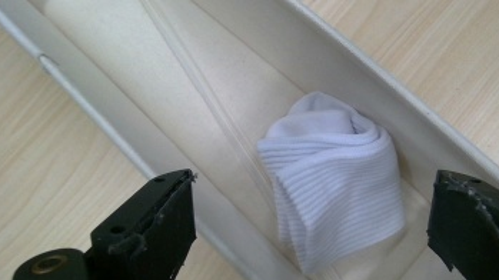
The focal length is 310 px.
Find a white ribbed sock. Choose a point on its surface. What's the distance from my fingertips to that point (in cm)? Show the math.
Where the fingertips would meet: pixel (312, 192), depth ≈ 11.4 cm
White ribbed sock: pixel (326, 152), depth ≈ 16.8 cm
Ahead = object depth - fingertip depth = 16.8 - 11.4 = 5.4 cm
Right of the fingertips ≈ 1.2 cm
Down from the fingertips ≈ -1.8 cm
Total distance = sqrt(ahead^2 + right^2 + down^2) = sqrt(5.4^2 + 1.2^2 + (-1.8)^2) = 5.8 cm
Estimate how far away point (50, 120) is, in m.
0.261
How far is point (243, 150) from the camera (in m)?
0.234
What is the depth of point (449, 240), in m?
0.089
